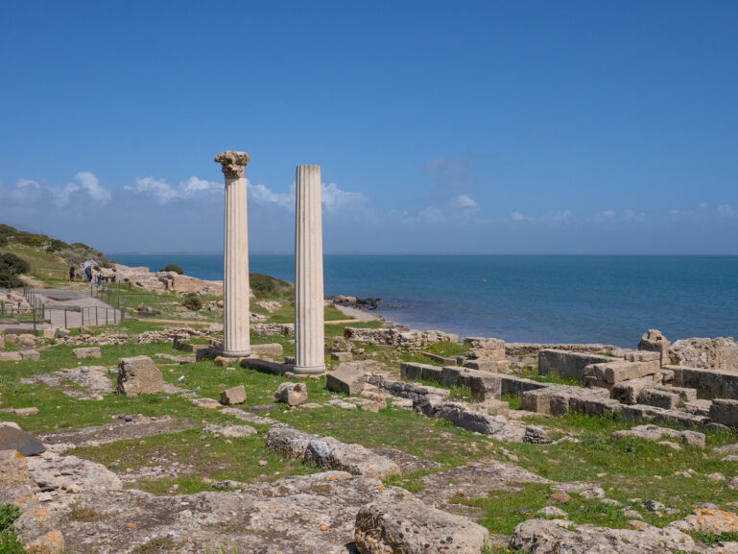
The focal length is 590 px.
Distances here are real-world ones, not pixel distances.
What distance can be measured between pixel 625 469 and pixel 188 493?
6.48 m

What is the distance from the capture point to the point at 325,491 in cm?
670

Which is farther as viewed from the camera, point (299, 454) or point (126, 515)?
point (299, 454)

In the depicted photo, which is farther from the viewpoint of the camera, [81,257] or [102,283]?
[81,257]

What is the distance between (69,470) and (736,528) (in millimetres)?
7143

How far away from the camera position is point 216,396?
13065 mm

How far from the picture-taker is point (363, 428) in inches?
410

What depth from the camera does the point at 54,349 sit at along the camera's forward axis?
63.6 ft

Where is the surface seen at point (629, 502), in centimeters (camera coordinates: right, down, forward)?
(312, 270, 706)

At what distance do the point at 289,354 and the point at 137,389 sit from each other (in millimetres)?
7968

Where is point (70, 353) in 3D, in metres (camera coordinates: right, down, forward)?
(-9.49, 2.45, 18.96)

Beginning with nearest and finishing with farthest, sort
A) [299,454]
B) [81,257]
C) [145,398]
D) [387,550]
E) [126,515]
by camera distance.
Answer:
[387,550], [126,515], [299,454], [145,398], [81,257]

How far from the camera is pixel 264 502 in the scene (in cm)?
614

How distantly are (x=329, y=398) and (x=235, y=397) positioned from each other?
6.66ft

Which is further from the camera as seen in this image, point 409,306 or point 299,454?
point 409,306

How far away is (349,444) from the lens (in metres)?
8.93

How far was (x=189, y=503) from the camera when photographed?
5952mm

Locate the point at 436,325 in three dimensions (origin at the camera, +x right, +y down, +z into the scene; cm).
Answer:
(534, 382, 4697)

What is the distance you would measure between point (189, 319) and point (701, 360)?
22.6m

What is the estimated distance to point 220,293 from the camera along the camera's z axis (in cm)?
4442

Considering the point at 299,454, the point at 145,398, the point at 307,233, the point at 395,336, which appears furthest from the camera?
the point at 395,336

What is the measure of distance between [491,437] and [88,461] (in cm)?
674

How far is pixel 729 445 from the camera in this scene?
1063 cm
